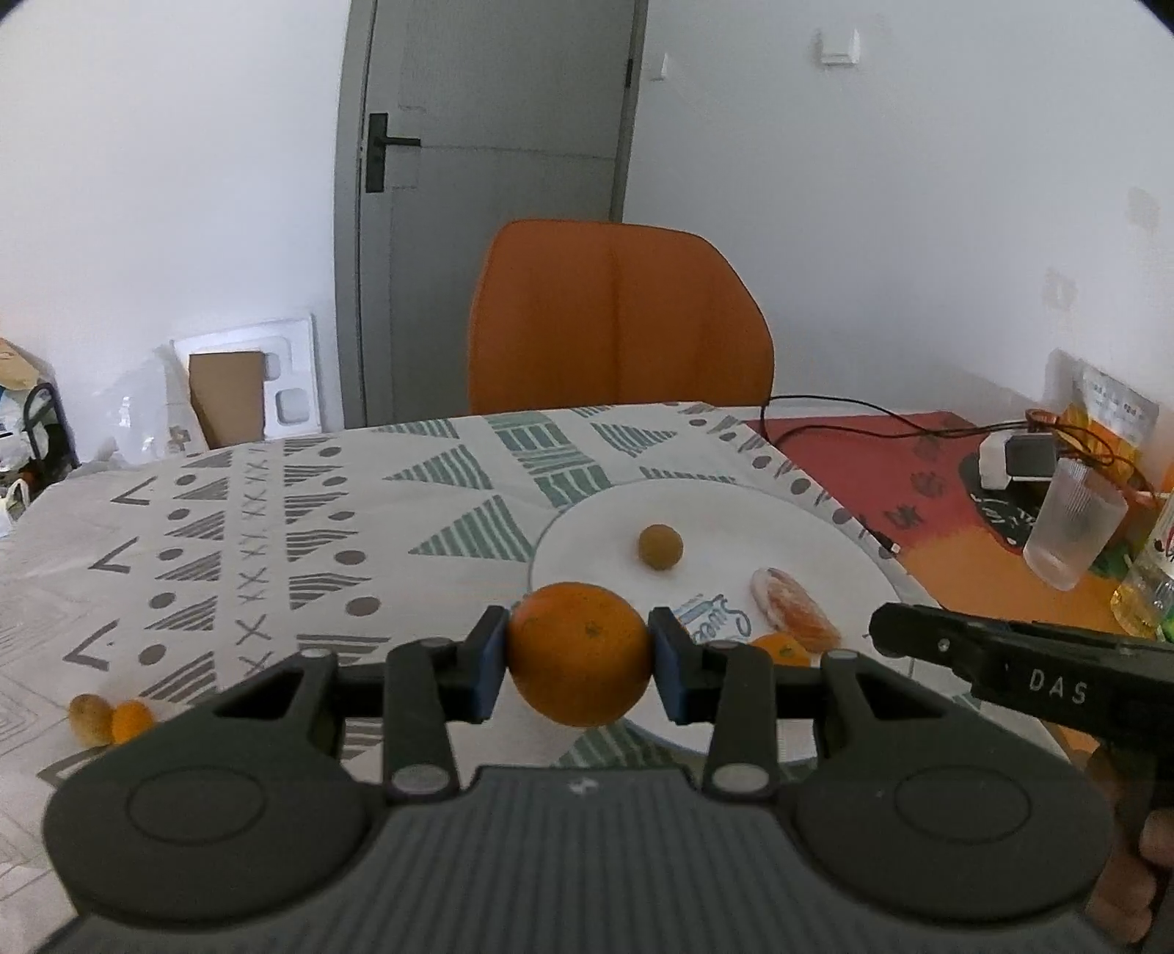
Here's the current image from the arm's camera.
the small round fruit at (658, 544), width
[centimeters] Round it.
About 3 cm
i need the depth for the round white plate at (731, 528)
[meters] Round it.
About 0.34 m
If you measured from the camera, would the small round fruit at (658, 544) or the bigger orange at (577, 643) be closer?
The bigger orange
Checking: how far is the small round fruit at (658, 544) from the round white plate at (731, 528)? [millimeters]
About 57 mm
